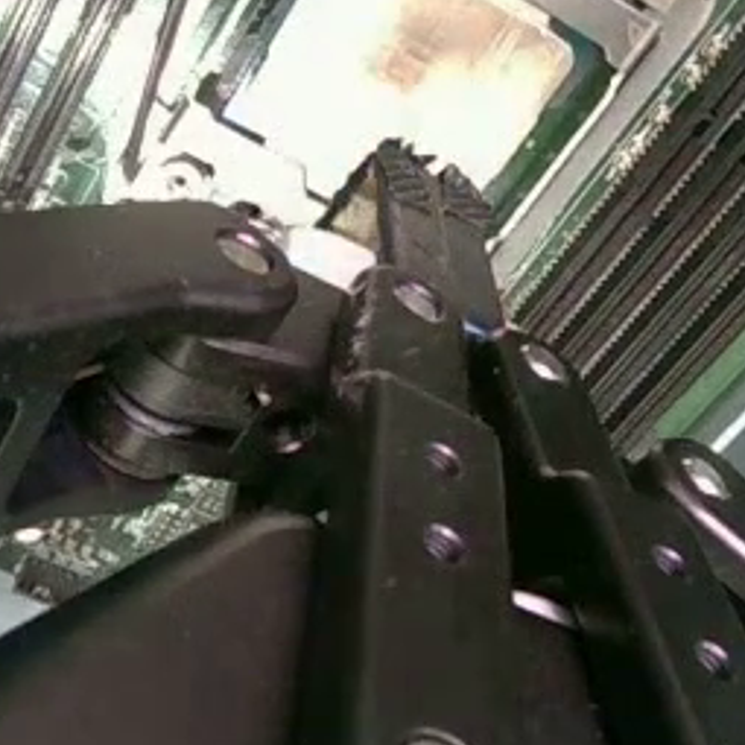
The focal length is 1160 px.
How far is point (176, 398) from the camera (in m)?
0.107
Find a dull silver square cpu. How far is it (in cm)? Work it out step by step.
Position in the image: (419, 45)
Edge pixels: (296, 3), (517, 151)
Apparent size = √((517 − 296)² + (151 − 3)²) = 266 px
Actual size ≈ 4.4 cm
Distance from the camera = focal length × actual size ÷ apparent size = 1160 × 4.4 ÷ 266 = 19.2 cm
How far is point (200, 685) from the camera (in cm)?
6.9
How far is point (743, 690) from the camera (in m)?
0.083
